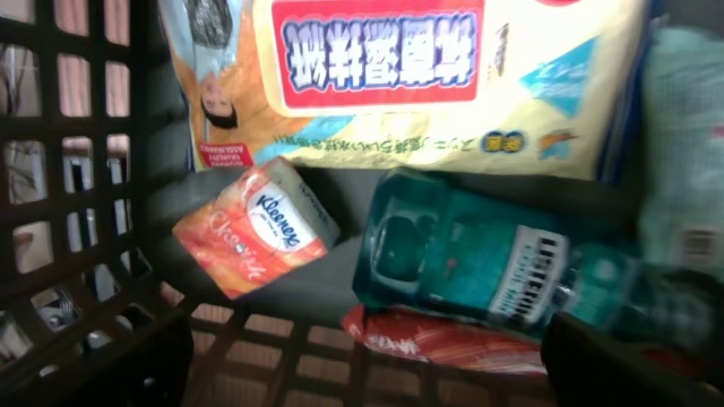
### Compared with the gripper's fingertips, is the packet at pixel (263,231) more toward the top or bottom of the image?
top

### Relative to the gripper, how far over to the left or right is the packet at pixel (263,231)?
left: 5 centimetres

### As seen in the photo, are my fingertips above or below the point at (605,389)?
above

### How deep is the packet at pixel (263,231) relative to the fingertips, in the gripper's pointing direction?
approximately 9 centimetres

